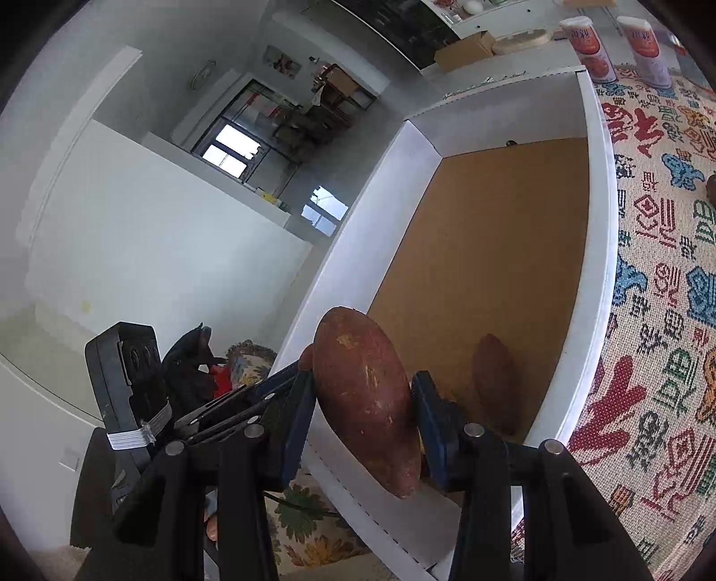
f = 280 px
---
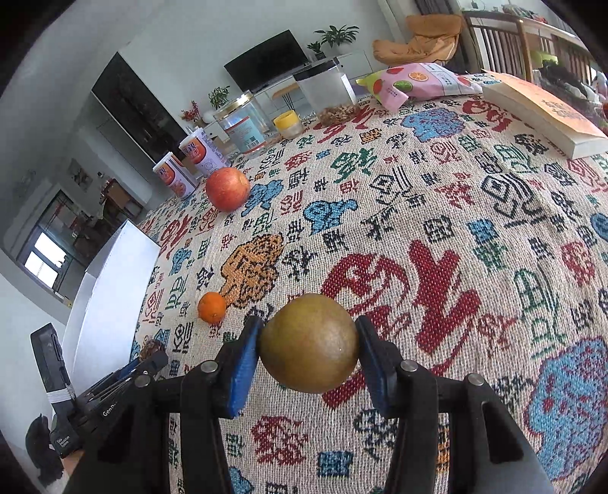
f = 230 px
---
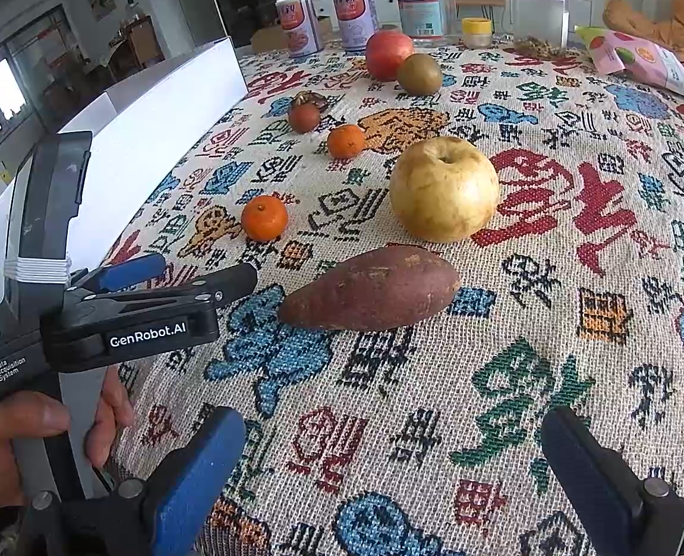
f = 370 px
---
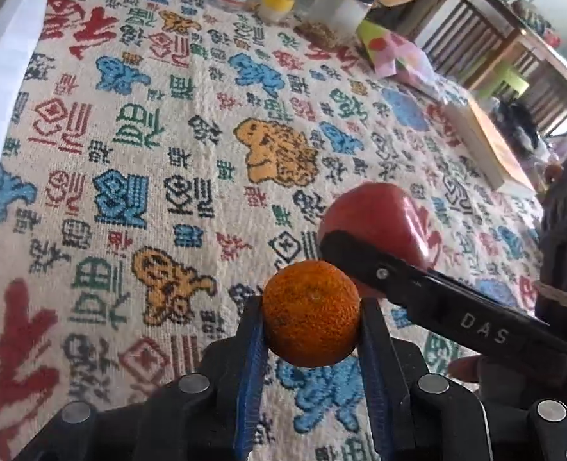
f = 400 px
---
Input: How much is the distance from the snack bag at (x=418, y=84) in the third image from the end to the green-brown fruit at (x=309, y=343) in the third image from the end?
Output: 39.6 cm.
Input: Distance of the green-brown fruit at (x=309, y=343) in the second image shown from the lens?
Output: 9.1 cm.
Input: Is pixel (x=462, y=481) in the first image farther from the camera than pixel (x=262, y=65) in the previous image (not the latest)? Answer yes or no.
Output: No.
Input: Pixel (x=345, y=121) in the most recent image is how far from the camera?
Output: 48.8 cm.
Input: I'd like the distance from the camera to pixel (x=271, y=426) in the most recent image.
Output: 23.9 cm.
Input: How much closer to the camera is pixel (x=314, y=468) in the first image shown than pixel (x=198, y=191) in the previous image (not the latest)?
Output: 13.6 cm.
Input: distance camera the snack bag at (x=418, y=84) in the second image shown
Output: 25.9 cm.
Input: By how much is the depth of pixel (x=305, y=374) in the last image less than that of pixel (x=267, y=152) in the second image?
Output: 15.2 cm.
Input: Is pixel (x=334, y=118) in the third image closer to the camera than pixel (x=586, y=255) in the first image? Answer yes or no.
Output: No.
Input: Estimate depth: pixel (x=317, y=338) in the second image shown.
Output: 9.2 cm.
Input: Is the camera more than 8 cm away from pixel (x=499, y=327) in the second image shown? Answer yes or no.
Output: Yes.
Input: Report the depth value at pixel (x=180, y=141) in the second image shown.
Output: 262.1 cm.
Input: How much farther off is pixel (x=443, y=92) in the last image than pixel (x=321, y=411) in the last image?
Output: 43.9 cm.
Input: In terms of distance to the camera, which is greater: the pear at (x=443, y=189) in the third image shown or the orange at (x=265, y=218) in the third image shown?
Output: The orange.
